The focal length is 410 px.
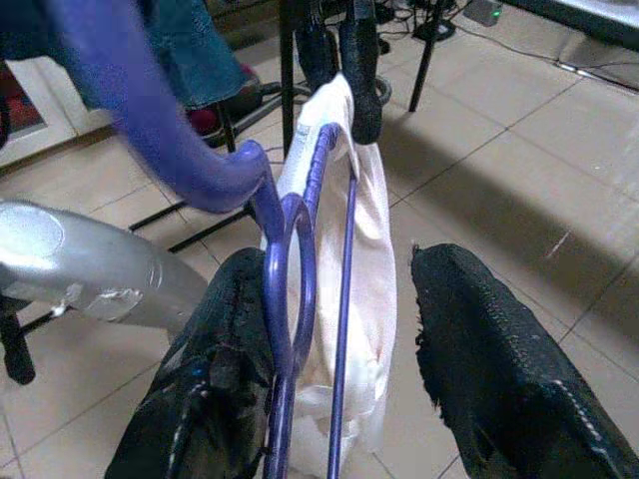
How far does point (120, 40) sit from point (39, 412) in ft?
3.57

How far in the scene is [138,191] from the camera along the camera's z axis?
4.151ft

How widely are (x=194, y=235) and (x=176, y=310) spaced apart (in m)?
0.68

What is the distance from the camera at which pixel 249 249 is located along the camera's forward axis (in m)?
0.08

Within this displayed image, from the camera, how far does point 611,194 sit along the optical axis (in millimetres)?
1213

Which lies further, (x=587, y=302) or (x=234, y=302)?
(x=587, y=302)

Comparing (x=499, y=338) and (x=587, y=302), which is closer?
(x=499, y=338)

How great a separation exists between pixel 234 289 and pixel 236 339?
11 millimetres

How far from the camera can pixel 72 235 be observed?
0.40 m

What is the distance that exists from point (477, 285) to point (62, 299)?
0.44m

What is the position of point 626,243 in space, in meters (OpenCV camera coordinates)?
(0.840, 0.021, 1.098)

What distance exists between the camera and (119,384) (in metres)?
0.90

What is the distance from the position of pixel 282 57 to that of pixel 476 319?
1.03 meters

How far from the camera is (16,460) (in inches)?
32.37

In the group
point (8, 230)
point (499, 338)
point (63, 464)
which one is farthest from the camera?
point (63, 464)

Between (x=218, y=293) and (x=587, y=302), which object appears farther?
(x=587, y=302)

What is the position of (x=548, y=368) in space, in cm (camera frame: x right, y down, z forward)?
(3.3, 1.9, 5.8)

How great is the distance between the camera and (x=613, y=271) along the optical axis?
3.432ft

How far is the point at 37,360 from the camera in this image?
3.088 ft

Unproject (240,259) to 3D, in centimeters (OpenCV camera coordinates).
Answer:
(-1.6, 0.5, 8.0)

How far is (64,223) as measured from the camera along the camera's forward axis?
0.40 meters

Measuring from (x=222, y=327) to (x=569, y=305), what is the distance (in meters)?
1.13

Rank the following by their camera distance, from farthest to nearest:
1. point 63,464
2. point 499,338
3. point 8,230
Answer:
point 63,464
point 8,230
point 499,338
